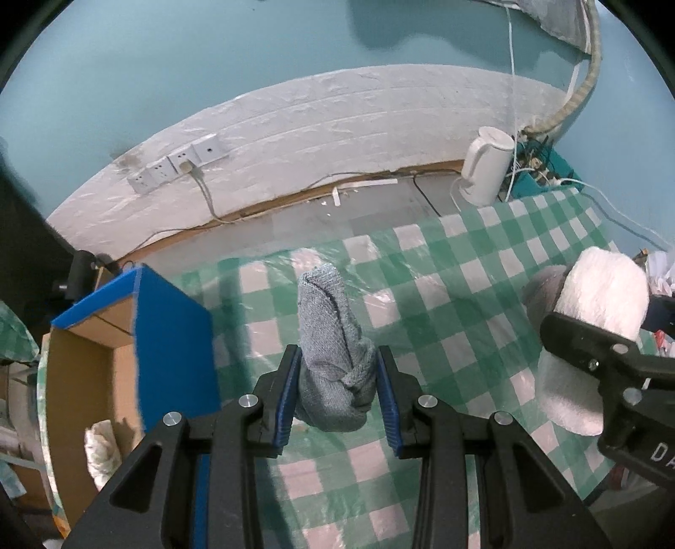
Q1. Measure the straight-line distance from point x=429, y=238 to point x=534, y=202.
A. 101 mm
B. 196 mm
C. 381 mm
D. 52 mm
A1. B. 196 mm

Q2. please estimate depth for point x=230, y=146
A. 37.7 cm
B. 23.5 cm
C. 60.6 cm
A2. C. 60.6 cm

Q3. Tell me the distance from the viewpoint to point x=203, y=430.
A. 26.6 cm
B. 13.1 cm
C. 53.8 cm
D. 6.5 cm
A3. D. 6.5 cm

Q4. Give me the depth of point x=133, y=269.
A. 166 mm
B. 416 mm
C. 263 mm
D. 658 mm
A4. A. 166 mm

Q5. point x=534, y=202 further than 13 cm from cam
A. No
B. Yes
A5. B. Yes

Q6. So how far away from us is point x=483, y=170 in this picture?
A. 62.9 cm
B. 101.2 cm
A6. A. 62.9 cm

